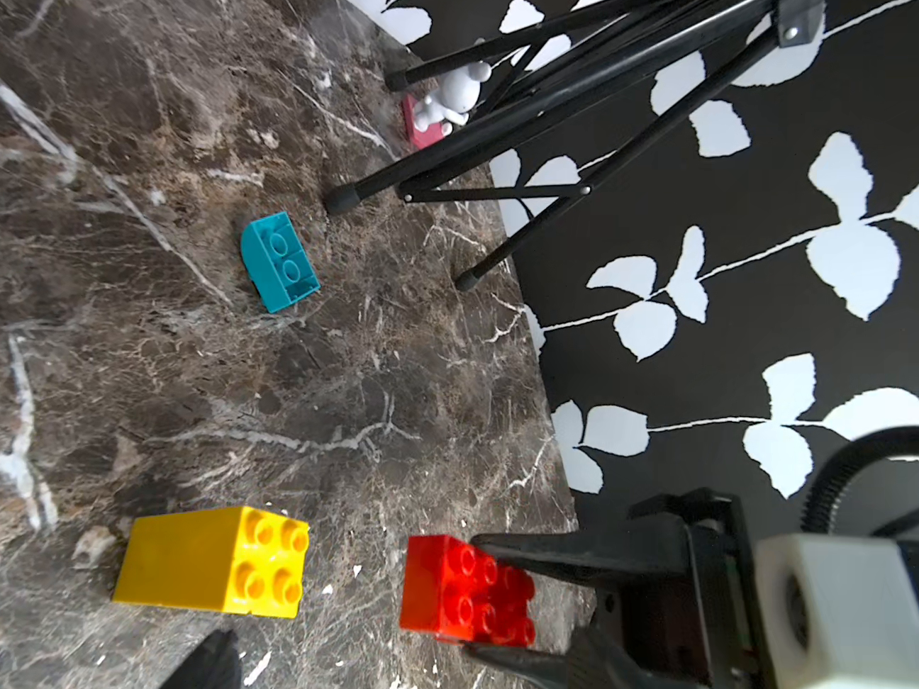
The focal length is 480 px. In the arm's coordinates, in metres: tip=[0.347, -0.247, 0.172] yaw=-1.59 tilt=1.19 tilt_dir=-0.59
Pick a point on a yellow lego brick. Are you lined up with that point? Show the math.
Yellow lego brick: pixel (221, 560)
Spot straight below the gripper: (69, 632)
Offset right in the picture ≈ 0.013 m
Offset up in the picture ≈ 0.021 m
Picture right, in the arm's axes = (cos(yaw), sin(yaw)) = (cos(-1.59), sin(-1.59)) = (-0.019, -1.000)
Picture up, in the arm's axes = (-sin(yaw), cos(yaw)) = (1.000, -0.019)
Move = offset right · picture right + offset up · picture up = 0.013 · (-0.019, -1.000) + 0.021 · (1.000, -0.019) = (0.021, -0.013) m
Target = tip + move = (0.347, -0.247) + (0.021, -0.013) = (0.368, -0.260) m
Distance to move = √(0.021² + (-0.013)²) = 0.025 m
Lined up (within 0.02 m)? 0.025 ≥ 0.02, so no
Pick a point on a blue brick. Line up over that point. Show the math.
Blue brick: pixel (283, 276)
Spot straight below the gripper: (69, 632)
Offset right in the picture ≈ 0.060 m
Offset up in the picture ≈ 0.175 m
Picture right, in the arm's axes = (cos(yaw), sin(yaw)) = (cos(-1.59), sin(-1.59)) = (-0.019, -1.000)
Picture up, in the arm's axes = (-sin(yaw), cos(yaw)) = (1.000, -0.019)
Move = offset right · picture right + offset up · picture up = 0.060 · (-0.019, -1.000) + 0.175 · (1.000, -0.019) = (0.174, -0.063) m
Target = tip + move = (0.347, -0.247) + (0.174, -0.063) = (0.521, -0.310) m
Distance to move = √(0.174² + (-0.063)²) = 0.185 m
Lined up before the move (within 0.02 m)? 0.185 ≥ 0.02, so no
